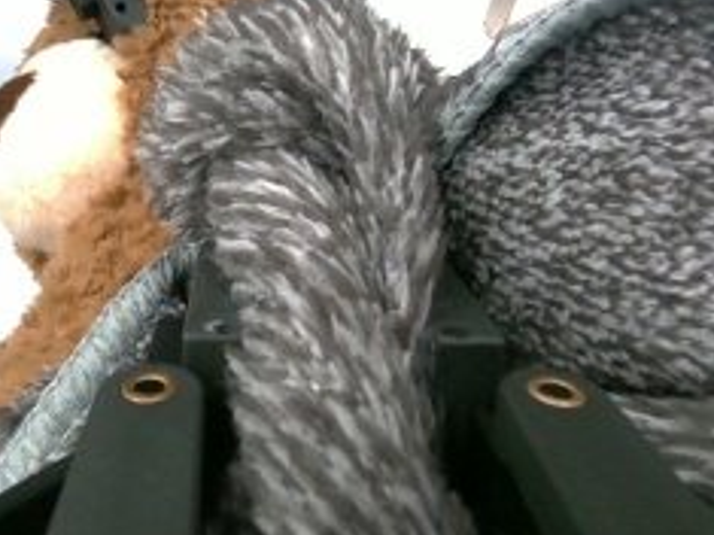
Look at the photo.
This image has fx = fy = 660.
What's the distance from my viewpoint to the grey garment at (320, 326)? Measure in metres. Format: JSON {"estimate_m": 0.076}
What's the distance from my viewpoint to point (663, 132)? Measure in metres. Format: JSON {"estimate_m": 0.091}
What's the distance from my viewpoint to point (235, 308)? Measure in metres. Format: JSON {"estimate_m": 0.081}
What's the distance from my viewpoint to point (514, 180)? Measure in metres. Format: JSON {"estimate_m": 0.096}
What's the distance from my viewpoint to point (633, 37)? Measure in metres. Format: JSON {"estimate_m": 0.093}
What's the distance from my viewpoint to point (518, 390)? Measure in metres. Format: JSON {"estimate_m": 0.074}
